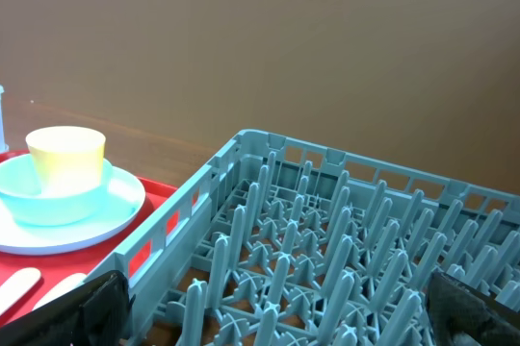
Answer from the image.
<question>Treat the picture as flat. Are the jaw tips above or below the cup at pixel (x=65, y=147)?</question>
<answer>Below</answer>
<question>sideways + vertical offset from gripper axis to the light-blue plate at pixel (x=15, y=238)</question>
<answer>Left by 272 mm; down by 125 mm</answer>
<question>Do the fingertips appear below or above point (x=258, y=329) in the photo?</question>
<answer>Above</answer>
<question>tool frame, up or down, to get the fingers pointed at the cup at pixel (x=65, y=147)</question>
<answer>Down</answer>
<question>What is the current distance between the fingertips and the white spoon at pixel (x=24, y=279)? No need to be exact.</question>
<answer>About 297 mm</answer>
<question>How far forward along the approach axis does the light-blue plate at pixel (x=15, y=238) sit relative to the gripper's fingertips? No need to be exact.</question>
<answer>About 188 mm</answer>
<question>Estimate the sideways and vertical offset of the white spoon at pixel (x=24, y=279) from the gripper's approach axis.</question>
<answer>Left by 227 mm; down by 132 mm</answer>
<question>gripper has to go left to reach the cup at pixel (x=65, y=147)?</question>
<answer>Yes</answer>
